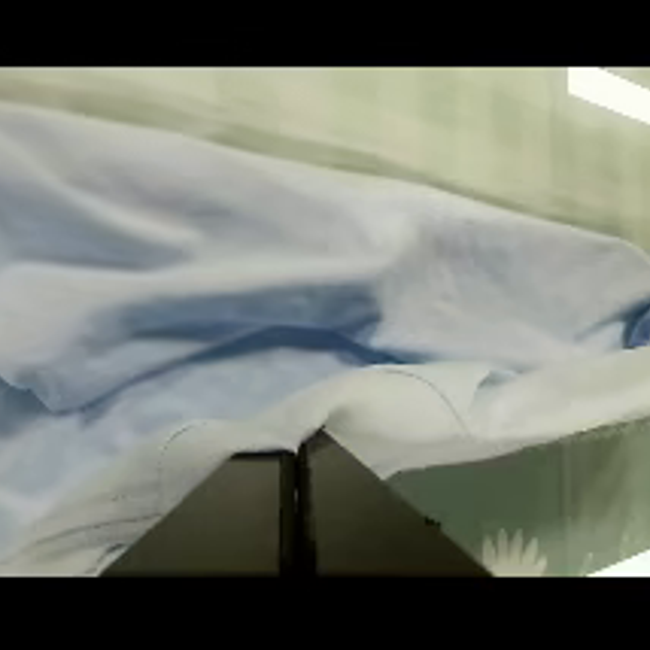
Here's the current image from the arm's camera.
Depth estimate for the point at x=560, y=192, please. The point at x=560, y=192 sits about 58.9 cm away.
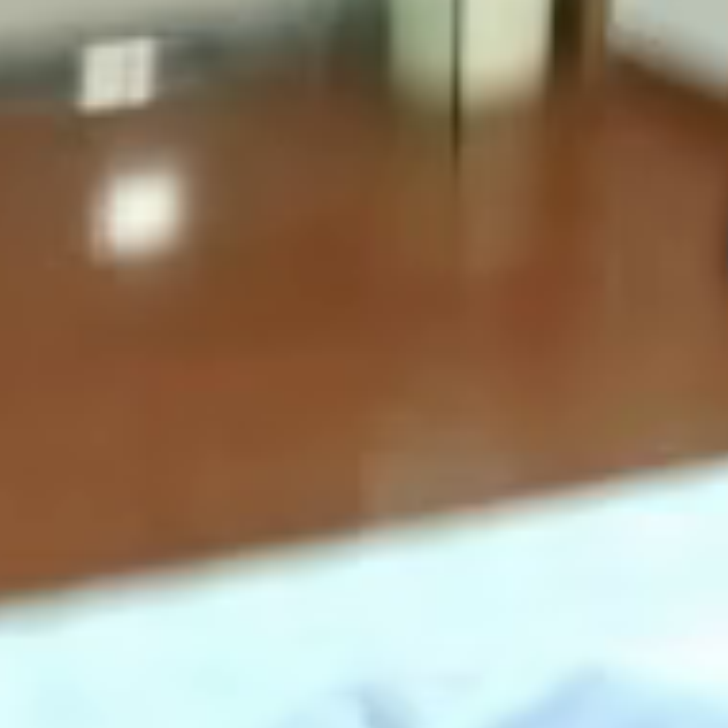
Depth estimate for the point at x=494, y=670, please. The point at x=494, y=670 sits about 98.4 cm away.
